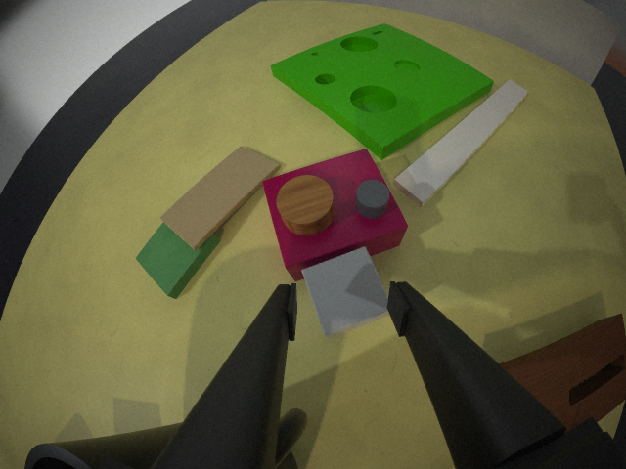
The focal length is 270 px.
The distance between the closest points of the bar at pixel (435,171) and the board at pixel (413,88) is 0.7 centimetres.
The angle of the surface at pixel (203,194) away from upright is 81°.
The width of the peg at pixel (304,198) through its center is 3.1 centimetres.
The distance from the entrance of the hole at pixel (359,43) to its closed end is 1.1 centimetres.
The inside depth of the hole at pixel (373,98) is 1.1 centimetres.
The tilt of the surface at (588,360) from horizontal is 0°.
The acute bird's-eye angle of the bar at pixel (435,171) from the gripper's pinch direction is 40°.
